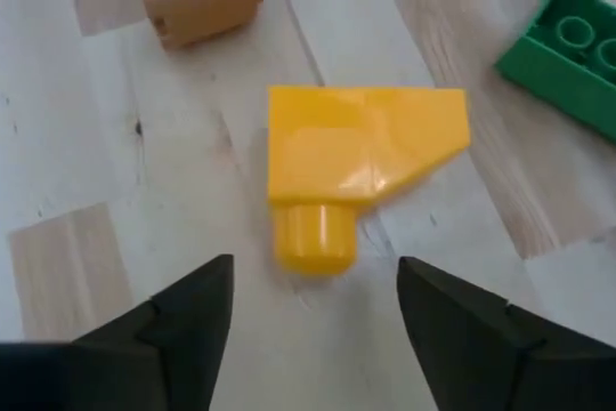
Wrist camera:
What three-part shift, in the hand's frame, reaches the yellow block at (356, 144)?
Options: 1.2 cm right, then 3.4 cm up, then 1.5 cm forward | 1.2 cm right, then 3.4 cm down, then 1.5 cm forward
Answer: 1.2 cm right, then 3.4 cm up, then 1.5 cm forward
